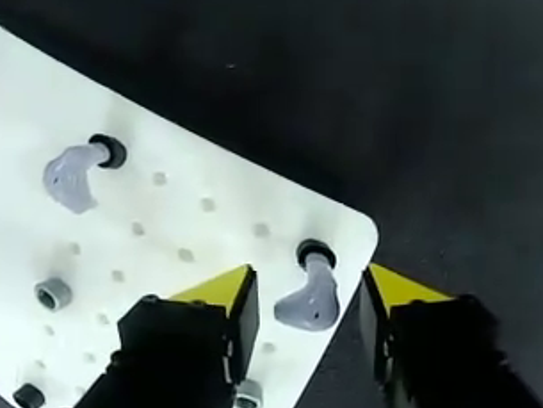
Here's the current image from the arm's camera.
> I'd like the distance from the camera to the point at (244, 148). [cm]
13.4 centimetres.
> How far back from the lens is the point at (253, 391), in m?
Estimated at 0.124 metres.
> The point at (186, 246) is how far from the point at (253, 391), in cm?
About 5.7 centimetres.
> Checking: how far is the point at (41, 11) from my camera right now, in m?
Estimated at 0.130 metres.
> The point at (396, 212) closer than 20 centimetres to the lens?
Yes.
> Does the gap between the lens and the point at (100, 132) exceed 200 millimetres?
No.
